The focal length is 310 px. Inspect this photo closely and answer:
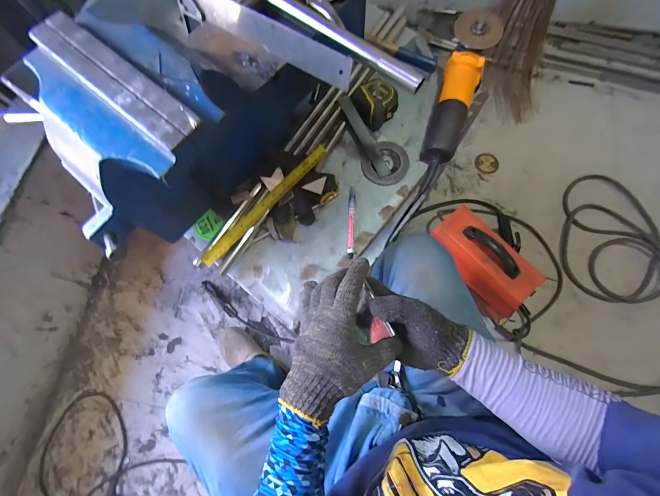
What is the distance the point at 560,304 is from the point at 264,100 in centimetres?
110.1

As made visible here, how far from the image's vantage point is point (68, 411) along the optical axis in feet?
3.225

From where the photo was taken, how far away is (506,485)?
0.273 metres

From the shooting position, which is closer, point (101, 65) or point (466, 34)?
point (101, 65)

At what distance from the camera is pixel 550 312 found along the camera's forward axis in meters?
1.018

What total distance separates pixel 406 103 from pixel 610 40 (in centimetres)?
138.0

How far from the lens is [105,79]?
34.1 cm

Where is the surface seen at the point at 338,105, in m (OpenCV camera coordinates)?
(0.016, -0.277, 0.605)

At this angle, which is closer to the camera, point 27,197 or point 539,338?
point 27,197

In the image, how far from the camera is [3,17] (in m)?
0.745

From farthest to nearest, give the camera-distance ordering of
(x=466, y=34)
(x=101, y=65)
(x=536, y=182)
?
1. (x=536, y=182)
2. (x=466, y=34)
3. (x=101, y=65)

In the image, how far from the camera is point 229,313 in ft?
3.444

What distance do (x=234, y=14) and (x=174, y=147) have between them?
0.817 ft

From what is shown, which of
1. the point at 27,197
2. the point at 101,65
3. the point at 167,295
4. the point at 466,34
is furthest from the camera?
the point at 167,295

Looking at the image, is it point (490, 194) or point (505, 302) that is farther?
point (490, 194)

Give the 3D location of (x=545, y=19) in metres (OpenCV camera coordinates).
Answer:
(0.699, -0.740, 1.007)

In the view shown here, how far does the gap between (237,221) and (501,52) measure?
1198 millimetres

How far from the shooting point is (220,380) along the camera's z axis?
568mm

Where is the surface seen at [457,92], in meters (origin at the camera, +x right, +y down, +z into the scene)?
(0.233, -0.283, 0.565)

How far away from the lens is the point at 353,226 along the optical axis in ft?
1.825

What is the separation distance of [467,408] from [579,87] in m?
1.475

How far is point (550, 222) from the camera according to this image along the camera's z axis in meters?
1.158

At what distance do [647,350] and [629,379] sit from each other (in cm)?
11.4
